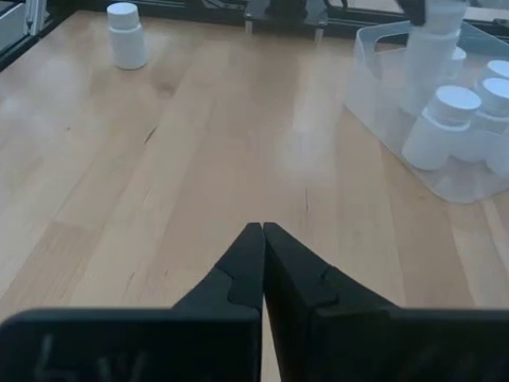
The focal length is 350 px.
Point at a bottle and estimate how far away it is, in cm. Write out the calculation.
Position in the image: (129, 54)
Edge pixels: (110, 38), (142, 33)
Size in pixels = √((142 - 110)² + (38 - 33)²) = 32 px
Real size ≈ 4.0 cm
Depth = focal length · real size / size in pixels = 350 · 4.0 / 32 = 43.8 cm
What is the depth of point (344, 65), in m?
0.47
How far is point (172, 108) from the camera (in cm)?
39.4
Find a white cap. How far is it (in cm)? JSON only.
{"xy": [502, 94], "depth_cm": 29.7}
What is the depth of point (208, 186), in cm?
31.6
